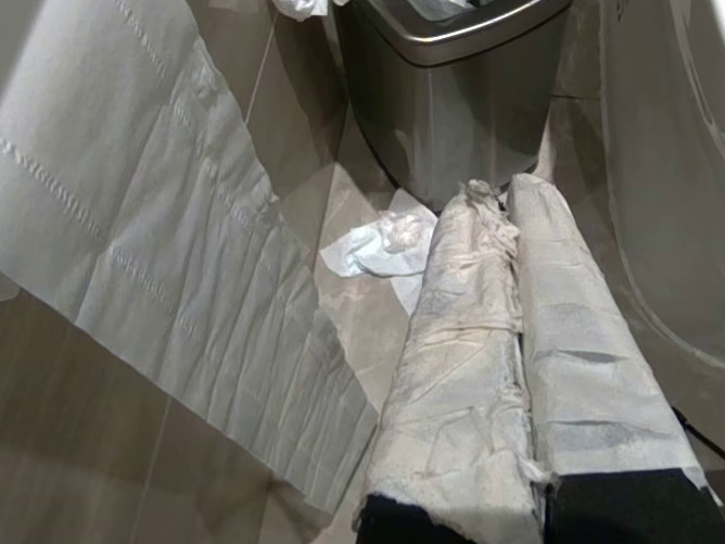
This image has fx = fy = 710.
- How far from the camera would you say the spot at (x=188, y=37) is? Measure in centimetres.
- Close to 22.9 centimetres.
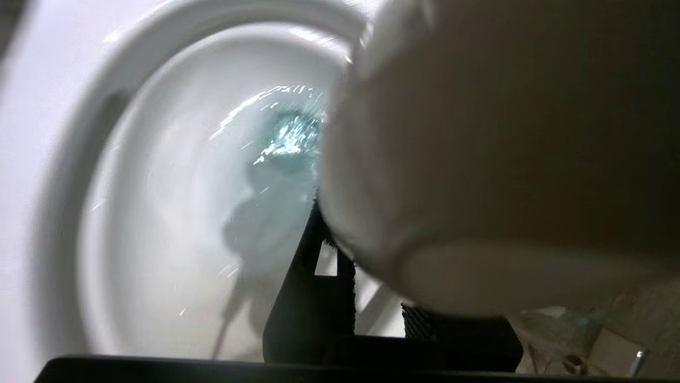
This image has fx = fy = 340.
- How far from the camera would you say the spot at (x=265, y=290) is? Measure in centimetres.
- Close to 39.7 centimetres.
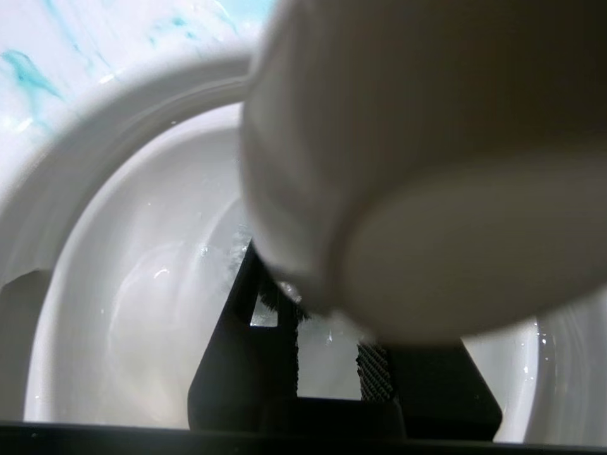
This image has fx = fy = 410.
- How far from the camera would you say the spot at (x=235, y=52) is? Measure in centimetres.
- Close to 15.8 centimetres.
